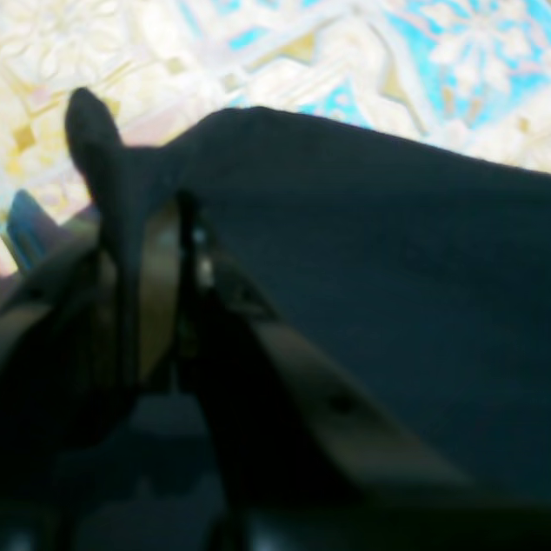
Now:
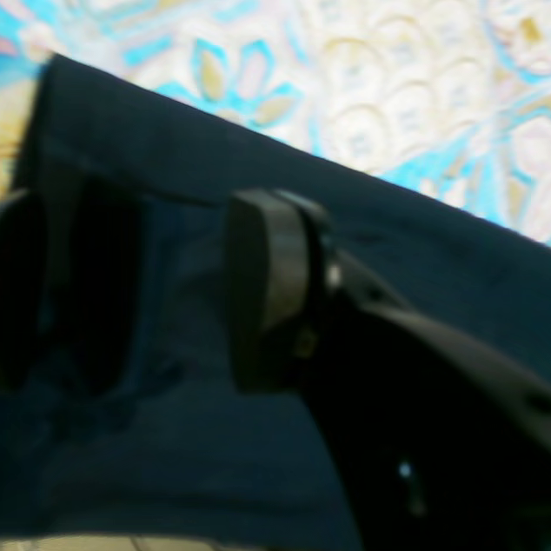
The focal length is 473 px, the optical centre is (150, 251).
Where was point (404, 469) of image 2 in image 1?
on the gripper
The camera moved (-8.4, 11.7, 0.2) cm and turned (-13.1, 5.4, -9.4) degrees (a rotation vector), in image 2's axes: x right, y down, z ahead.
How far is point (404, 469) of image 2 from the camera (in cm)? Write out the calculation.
In image 1: it moves with the camera, so can't triangulate
Depth: about 6.9 cm
